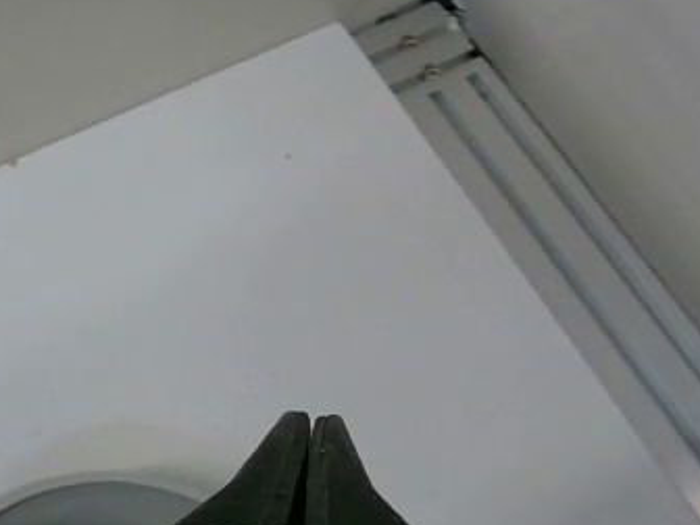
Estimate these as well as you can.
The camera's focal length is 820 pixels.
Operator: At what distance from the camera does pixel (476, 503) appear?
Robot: Looks like 412 millimeters.
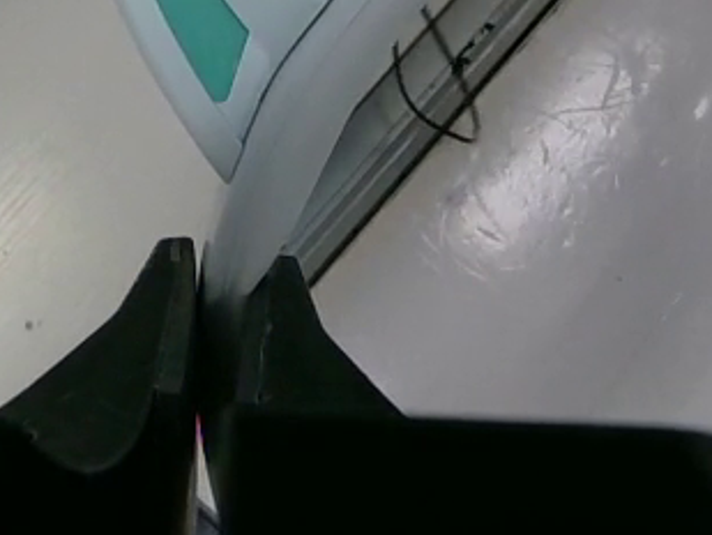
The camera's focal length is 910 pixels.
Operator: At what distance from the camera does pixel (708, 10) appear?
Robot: Looks like 494 millimeters.
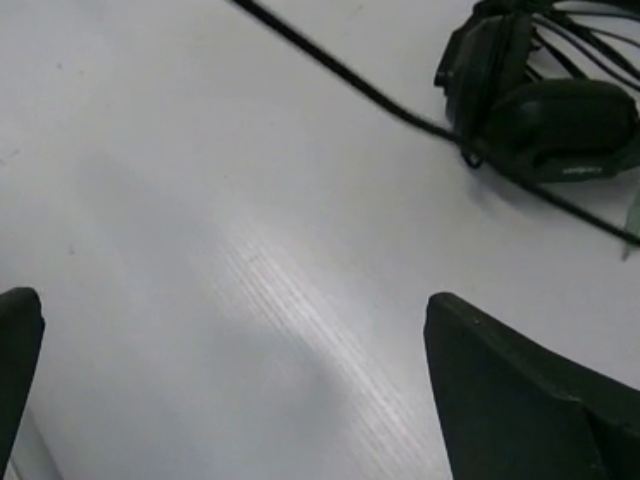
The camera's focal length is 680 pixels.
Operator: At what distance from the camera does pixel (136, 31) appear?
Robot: Looks like 581 millimeters.
